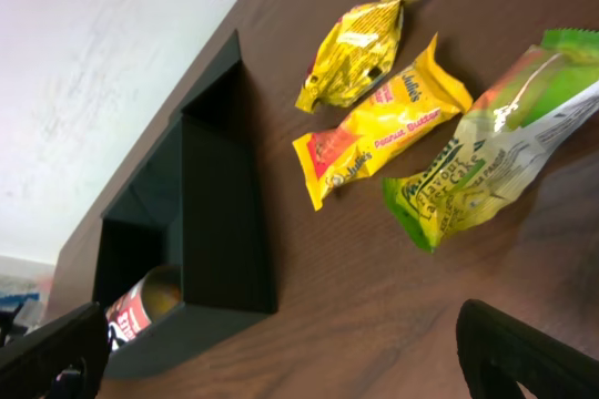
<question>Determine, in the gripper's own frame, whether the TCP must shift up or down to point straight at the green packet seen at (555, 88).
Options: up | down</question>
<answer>up</answer>
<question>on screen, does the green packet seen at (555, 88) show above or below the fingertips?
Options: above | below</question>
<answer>above</answer>
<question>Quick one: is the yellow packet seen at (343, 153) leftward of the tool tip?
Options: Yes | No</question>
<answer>No</answer>
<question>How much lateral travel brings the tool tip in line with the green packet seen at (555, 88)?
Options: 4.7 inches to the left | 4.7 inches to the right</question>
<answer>4.7 inches to the right</answer>
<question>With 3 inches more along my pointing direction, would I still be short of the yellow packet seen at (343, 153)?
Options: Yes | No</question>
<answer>Yes</answer>
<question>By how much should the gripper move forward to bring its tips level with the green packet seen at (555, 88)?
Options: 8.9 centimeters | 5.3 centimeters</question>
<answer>8.9 centimeters</answer>
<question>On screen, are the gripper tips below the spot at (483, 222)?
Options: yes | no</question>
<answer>yes</answer>
